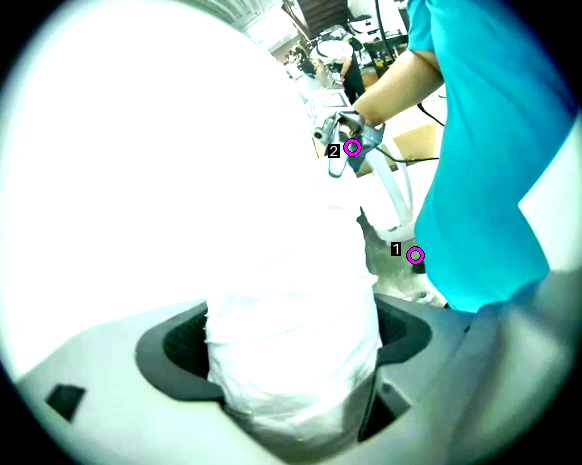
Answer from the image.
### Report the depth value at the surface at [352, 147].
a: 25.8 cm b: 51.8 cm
a

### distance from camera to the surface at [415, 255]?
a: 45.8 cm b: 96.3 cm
b

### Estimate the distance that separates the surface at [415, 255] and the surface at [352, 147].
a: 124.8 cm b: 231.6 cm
a

